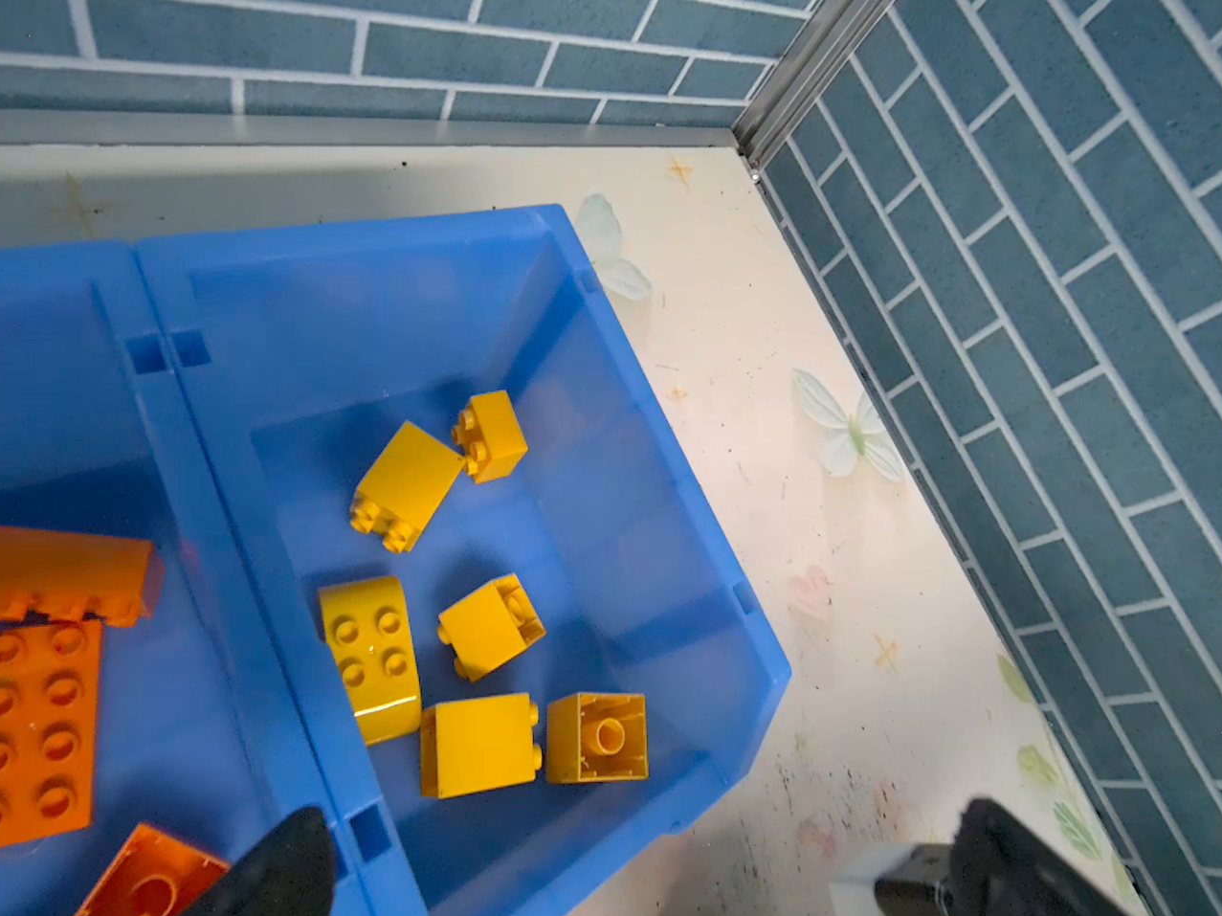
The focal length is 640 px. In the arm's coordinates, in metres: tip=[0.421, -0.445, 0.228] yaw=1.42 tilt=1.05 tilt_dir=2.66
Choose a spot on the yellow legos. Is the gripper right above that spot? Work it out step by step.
Yellow legos: at (480, 626)
Where the gripper would land: (387, 814)
Error right in the image ≈ 0.024 m
Error up in the image ≈ 0.067 m
Image right, in the arm's axes = (cos(yaw), sin(yaw)) = (cos(1.42), sin(1.42)) = (0.150, 0.989)
Image up, in the arm's axes = (-sin(yaw), cos(yaw)) = (-0.989, 0.150)
Move = error right × image right + error up × image up = 0.024 × (0.150, 0.989) + 0.067 × (-0.989, 0.150) = (-0.063, 0.034) m
Goal = tip + move = (0.421, -0.445) + (-0.063, 0.034) = (0.358, -0.411) m
Length of the move = √((-0.063)² + 0.034²) = 0.072 m
Lined up (within 0.02 m)? 0.072 ≥ 0.02, so no
